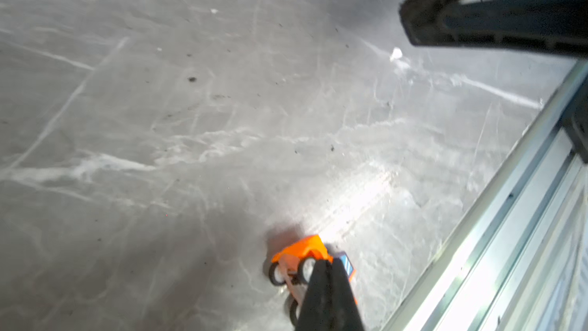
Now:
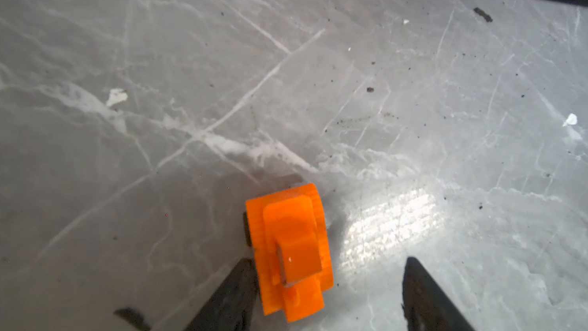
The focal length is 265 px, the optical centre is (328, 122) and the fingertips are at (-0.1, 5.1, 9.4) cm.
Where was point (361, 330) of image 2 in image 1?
[242, 294]
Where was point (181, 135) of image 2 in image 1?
out of view
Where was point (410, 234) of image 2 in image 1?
[269, 194]
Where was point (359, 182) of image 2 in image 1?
[203, 164]
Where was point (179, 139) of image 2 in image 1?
out of view
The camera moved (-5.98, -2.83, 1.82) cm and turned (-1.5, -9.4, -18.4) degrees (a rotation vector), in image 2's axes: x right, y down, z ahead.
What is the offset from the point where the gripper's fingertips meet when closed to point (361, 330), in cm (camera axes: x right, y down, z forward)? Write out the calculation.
In image 1: (242, 294)
Lens distortion: small
Without the rotation = (242, 294) rotated by (1.5, 9.4, 18.4) degrees = (243, 249)
Disparity in x = 243 - 361 = -118 px
Pixels from centre = 243 - 328 = -85 px
Depth = (focal length * move right - pixels from centre * move ahead) / disparity = (265 * (-5.98) - (-85) * 1.82) / (-118) = (-1584.7 - (-154.7)) / (-118) = -1430 / (-118) = 12.1 cm
Right of the camera ~ 1.5 cm
Down from the camera ~ 8.9 cm
From the fingertips = (right, down, depth) - fingertips = (1.5, 8.9, 12.1) - (-0.1, 5.1, 9.4) = (1.6, 3.8, 2.7) cm
Between the fingers? no
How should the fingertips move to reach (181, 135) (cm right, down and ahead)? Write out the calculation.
In image 1: out of view, so can't triangulate
Depth ~ 11.0 cm
Right of the camera = (x - centre x) * depth / focal length = (181 - 328) * 11.0 / 265 = -6.1 cm
Down from the camera = (y - centre y) * depth / focal length = (135 - 122) * 11.0 / 265 = 0.5 cm
From the fingertips = (right, down, depth) - fingertips = (-6.1, 0.5, 11.0) - (-0.1, 5.1, 9.4) = (-6.0, -4.6, 1.6) cm
Between the fingers? no
